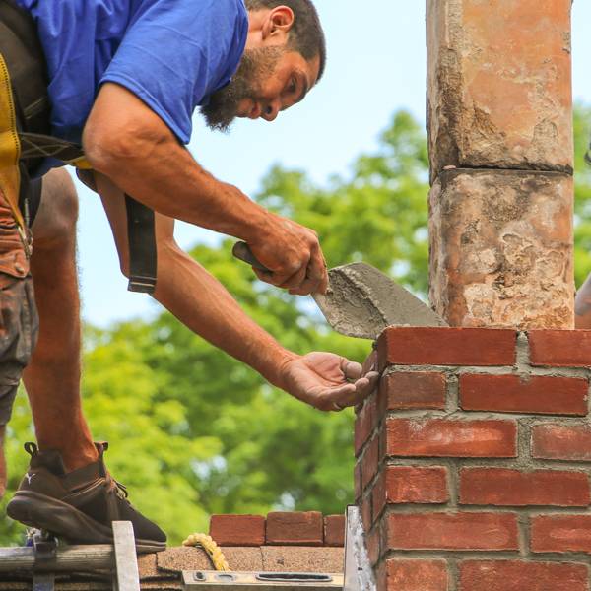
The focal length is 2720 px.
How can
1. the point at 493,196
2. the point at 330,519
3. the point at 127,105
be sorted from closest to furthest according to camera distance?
the point at 127,105
the point at 493,196
the point at 330,519

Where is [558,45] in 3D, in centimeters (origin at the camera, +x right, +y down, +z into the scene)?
(73, -70, 757)

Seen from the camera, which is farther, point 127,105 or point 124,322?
point 124,322

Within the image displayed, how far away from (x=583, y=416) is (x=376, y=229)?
28.6 metres

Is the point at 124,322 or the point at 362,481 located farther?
the point at 124,322

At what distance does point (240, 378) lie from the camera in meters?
34.5

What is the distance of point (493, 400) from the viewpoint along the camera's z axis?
666cm

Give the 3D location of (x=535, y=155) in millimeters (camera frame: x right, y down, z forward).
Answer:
(660, -386, 7473)

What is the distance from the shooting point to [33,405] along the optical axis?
8.43 meters

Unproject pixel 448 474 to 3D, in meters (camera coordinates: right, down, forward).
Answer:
(0.37, 0.43, 6.55)

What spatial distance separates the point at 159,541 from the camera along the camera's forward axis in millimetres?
8797

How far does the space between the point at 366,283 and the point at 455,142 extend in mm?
569

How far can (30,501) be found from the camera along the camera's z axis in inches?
319

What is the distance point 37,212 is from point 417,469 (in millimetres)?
1821

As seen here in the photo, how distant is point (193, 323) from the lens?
7832 mm

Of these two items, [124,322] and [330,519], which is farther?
[124,322]

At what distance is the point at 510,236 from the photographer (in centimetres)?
737

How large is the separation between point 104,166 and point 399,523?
1.12 m

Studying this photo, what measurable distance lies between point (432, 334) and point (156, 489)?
21929 millimetres

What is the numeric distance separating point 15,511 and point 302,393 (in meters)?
1.31

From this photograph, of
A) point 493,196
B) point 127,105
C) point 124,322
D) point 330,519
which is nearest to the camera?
point 127,105

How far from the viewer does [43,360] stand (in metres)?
8.33

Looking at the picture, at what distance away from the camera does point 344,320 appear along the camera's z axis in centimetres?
719
